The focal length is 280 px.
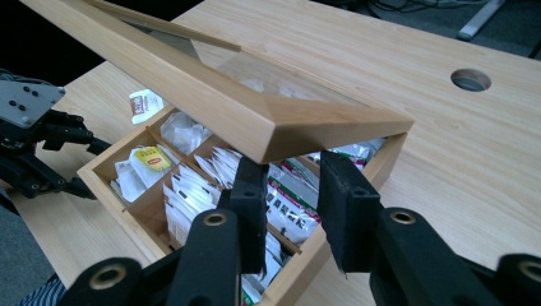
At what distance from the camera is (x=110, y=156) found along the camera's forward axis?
0.278 metres

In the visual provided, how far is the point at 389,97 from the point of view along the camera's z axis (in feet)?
1.255

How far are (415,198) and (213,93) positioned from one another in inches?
10.90

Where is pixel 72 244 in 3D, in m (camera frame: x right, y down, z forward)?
(-0.220, 0.101, 0.306)

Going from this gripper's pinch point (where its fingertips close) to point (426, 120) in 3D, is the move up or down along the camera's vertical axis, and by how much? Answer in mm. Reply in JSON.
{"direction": "up", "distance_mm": 51}

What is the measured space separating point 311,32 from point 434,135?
0.284m

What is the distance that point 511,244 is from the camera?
255mm

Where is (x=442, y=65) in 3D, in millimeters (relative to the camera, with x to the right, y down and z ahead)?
(256, -131, 408)

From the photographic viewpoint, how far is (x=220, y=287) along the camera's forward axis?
50 millimetres

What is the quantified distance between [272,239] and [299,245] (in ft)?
0.072

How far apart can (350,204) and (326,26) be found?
503 mm

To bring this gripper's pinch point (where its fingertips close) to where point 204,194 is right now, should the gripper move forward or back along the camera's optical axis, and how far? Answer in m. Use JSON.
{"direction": "forward", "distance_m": 0.131}

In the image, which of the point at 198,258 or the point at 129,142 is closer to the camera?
the point at 198,258

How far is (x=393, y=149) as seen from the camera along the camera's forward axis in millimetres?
241

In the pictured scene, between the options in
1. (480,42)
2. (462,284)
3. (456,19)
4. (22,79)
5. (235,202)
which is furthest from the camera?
(456,19)

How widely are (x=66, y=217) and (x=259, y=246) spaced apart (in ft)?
1.141

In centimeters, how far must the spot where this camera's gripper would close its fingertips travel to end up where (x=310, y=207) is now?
11.4

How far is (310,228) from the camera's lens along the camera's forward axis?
21.3 centimetres

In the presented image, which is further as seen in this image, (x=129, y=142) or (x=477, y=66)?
(x=477, y=66)

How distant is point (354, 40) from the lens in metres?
0.470

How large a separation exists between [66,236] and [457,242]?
0.412 m

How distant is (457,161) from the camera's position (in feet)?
1.025

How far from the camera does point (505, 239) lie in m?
0.258

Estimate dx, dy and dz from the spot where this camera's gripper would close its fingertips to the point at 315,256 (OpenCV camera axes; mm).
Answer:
(26, 69, 95)

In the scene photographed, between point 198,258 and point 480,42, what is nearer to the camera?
point 198,258

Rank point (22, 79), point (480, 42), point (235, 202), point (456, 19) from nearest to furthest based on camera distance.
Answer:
point (235, 202) < point (22, 79) < point (480, 42) < point (456, 19)

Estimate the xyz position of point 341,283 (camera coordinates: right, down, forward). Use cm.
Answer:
(6.6, 11.9, 25.2)
